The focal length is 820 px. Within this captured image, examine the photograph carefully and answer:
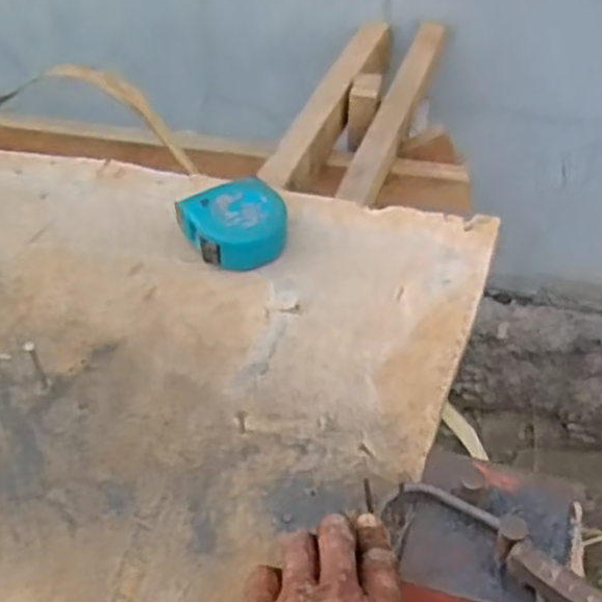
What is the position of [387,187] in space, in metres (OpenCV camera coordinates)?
(0.106, -0.137, 1.018)

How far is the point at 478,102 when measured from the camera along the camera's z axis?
4.128 ft

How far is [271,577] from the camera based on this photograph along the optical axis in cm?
43.5

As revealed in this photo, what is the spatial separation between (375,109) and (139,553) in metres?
0.714

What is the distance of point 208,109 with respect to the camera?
1.361 metres

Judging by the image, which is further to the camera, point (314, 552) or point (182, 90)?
point (182, 90)

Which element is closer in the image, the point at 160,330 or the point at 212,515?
the point at 212,515

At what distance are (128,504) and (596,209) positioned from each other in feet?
3.457

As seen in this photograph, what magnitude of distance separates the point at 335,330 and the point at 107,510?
0.214 m

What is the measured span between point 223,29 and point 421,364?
2.785 ft

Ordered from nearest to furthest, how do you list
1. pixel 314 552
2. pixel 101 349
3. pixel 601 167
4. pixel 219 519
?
1. pixel 314 552
2. pixel 219 519
3. pixel 101 349
4. pixel 601 167

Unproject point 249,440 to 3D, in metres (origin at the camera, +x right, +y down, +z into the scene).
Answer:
(-0.035, 0.094, 0.547)

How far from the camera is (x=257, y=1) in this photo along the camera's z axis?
1234 millimetres

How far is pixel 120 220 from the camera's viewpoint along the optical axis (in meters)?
0.735

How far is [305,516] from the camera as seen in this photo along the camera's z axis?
50.7 centimetres

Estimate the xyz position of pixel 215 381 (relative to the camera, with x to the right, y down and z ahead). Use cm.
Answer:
(-6.2, 5.9, 58.8)

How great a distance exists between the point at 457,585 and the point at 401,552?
3.8cm

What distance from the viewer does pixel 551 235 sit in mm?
1400

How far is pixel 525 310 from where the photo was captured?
150.7 cm

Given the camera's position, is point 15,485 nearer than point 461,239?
Yes

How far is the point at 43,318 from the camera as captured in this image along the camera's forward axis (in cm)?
64.8

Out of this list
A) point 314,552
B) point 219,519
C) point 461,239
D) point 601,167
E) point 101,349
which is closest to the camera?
point 314,552

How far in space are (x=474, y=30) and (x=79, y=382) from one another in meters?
0.845
